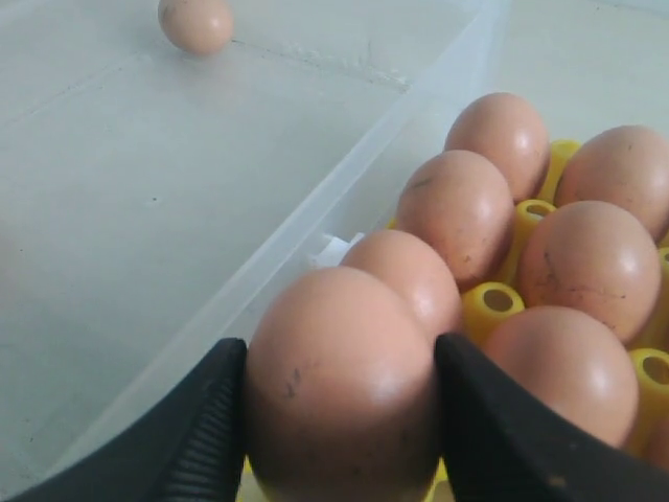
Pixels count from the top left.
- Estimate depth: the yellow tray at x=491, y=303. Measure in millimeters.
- Its depth is about 167 mm.
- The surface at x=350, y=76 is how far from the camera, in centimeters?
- 34 cm or so.
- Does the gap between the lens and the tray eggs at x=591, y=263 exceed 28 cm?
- no
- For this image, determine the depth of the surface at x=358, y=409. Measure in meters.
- It's 0.09 m away.
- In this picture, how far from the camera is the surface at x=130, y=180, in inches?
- Its depth is about 11 in.
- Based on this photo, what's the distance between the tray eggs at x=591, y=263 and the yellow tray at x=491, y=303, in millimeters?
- Approximately 32 mm.
